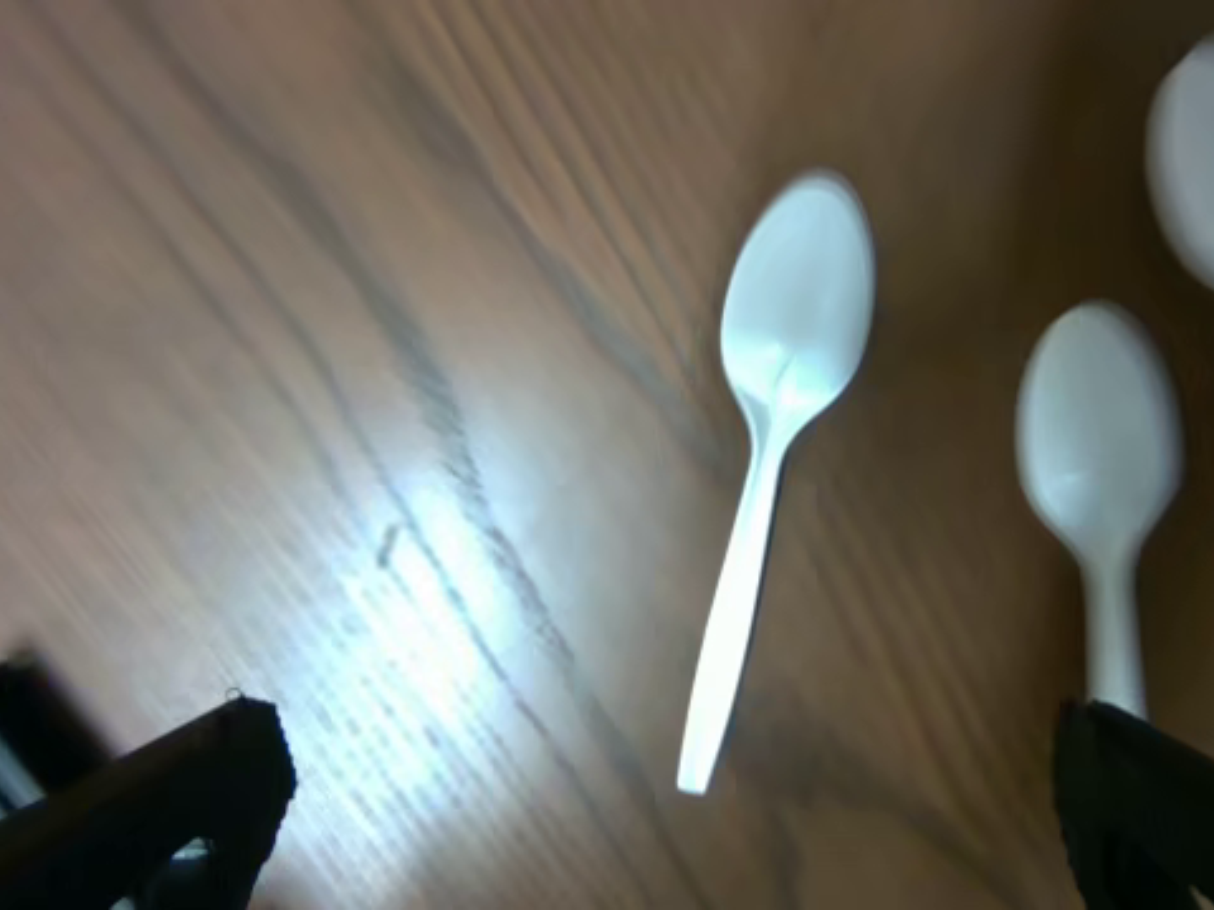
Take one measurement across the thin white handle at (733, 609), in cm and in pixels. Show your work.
Physical span: about 10.6 cm
Edges: (690, 793), (775, 436)
Span in pixels = sqrt((775 - 690)^2 + (793 - 436)^2) = 367 px
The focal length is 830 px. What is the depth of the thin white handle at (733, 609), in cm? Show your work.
Distance from the camera = focal length * physical span / span in pixels = 830 * 10.6 / 367 = 24.0 cm
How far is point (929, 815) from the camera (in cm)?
23.4
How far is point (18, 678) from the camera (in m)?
0.24
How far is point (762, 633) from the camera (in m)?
0.23
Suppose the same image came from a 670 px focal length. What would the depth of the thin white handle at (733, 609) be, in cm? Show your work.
Distance from the camera = focal length * physical span / span in pixels = 670 * 10.6 / 367 = 19.4 cm
